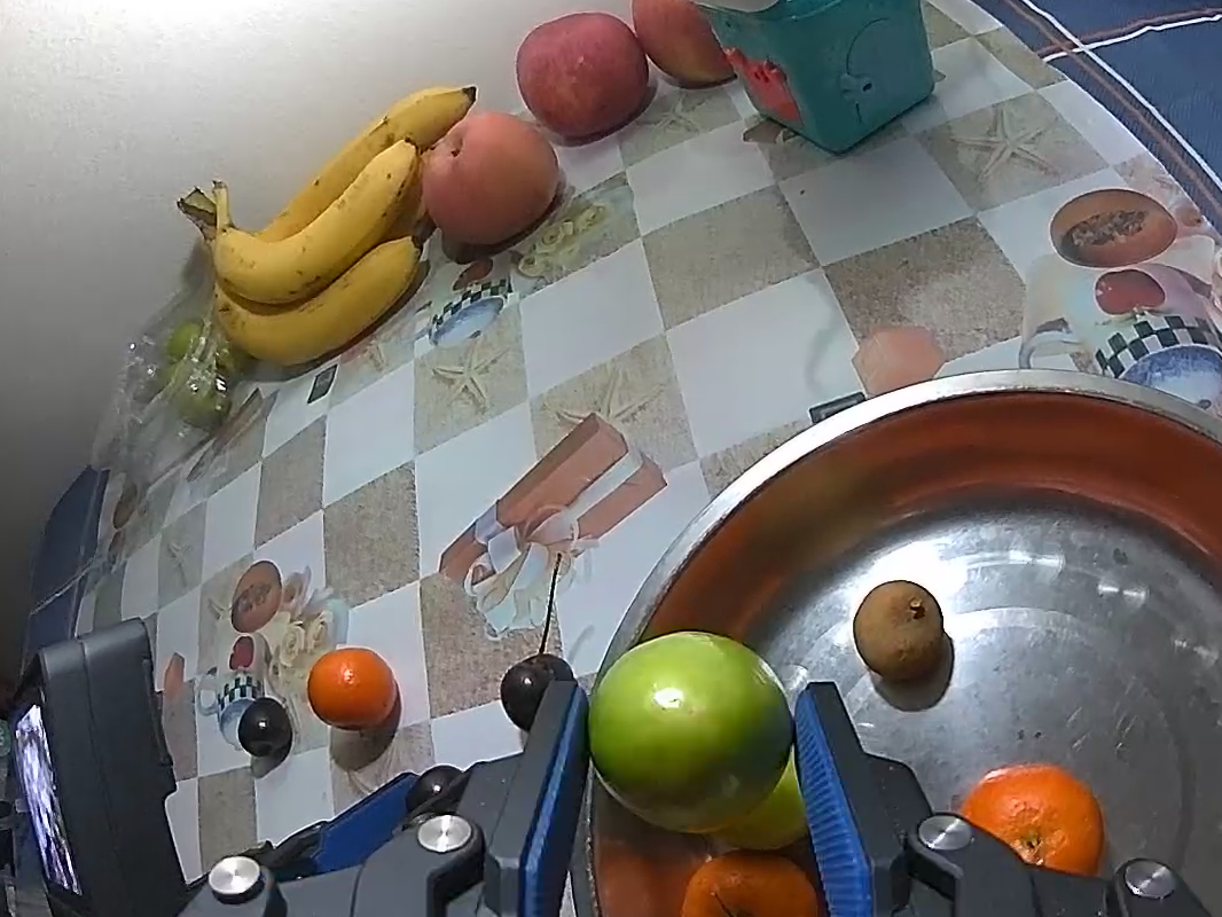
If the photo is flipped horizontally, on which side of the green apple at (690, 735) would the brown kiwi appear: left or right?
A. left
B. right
A
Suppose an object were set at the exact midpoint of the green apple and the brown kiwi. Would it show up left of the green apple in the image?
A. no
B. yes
A
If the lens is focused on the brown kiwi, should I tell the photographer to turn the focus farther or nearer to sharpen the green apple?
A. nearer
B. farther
A
